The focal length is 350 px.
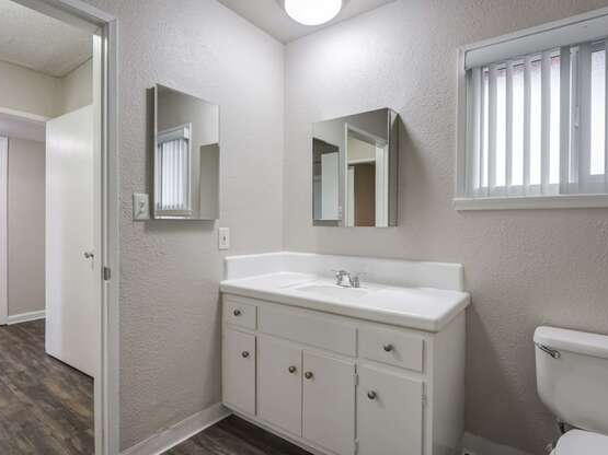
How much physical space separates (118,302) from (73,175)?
1.57 meters

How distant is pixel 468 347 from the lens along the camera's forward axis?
168 centimetres

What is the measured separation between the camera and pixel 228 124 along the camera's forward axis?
79.5 inches

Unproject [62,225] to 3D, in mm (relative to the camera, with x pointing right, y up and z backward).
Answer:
(-1894, 13, -2667)

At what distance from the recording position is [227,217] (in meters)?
2.02

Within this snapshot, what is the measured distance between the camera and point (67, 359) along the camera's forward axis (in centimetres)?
263

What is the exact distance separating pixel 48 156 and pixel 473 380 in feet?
11.3

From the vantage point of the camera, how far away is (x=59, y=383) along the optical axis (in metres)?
2.37

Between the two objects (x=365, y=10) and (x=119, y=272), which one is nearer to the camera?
(x=119, y=272)

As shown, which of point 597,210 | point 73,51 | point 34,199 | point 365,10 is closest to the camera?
point 597,210

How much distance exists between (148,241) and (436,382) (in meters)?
1.36

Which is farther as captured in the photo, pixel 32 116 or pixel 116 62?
pixel 32 116

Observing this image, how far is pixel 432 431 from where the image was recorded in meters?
1.26

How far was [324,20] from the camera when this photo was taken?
176 centimetres

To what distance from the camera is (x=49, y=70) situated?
2912mm

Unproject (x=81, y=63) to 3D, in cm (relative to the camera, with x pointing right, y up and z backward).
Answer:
(-183, 134, -279)

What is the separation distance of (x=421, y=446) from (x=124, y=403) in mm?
1263

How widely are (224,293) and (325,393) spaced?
0.78 metres

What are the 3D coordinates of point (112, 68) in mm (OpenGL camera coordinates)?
(-827, 687, -1468)

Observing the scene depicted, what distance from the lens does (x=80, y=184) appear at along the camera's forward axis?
250 cm

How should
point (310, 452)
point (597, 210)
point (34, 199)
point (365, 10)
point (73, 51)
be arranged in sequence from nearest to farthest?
point (597, 210)
point (310, 452)
point (365, 10)
point (73, 51)
point (34, 199)

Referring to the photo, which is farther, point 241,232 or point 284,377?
point 241,232

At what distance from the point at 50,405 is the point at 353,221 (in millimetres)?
2151
